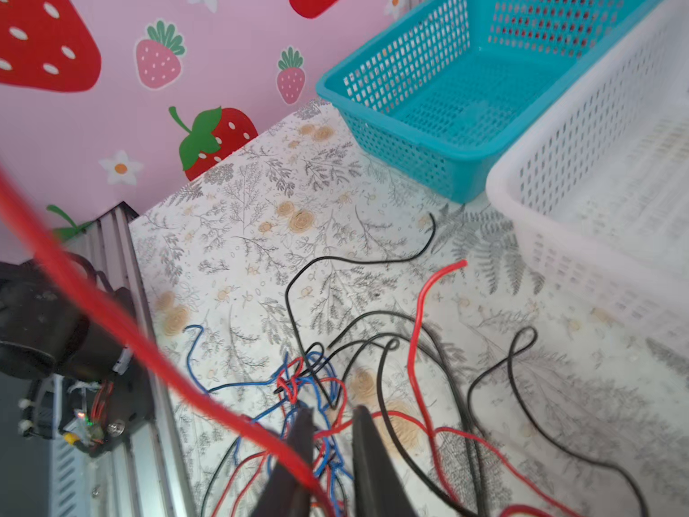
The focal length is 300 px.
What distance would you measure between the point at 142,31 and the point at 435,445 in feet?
2.05

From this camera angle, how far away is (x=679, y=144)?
32.9 centimetres

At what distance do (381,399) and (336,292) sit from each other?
0.12 metres

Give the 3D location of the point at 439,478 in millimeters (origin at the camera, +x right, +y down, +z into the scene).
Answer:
(73, 158, 237)

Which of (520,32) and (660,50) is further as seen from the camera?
(520,32)

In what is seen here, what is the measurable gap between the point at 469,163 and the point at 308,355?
0.23 meters

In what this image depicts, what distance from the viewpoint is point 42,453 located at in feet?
1.05

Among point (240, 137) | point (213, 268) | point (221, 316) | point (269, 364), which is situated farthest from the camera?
point (240, 137)

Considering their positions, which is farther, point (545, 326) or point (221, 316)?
point (221, 316)

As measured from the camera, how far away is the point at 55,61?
401mm

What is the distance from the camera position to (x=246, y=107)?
58.8cm

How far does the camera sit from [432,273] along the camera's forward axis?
1.077ft

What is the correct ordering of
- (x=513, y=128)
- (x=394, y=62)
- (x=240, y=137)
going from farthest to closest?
(x=240, y=137), (x=394, y=62), (x=513, y=128)

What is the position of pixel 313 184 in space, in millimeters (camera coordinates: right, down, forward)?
(-48, -106, 454)

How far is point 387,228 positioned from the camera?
376 millimetres

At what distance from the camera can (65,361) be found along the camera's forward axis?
0.30m

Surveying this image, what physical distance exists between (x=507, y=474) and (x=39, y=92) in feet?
2.27

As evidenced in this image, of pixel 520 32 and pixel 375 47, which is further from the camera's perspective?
pixel 520 32

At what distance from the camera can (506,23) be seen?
1.561 feet

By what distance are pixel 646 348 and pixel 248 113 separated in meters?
0.65

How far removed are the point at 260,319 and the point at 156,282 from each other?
7.52 inches

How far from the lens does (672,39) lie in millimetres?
323

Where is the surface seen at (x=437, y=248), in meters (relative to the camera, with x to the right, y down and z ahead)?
(0.103, -0.011, 0.343)
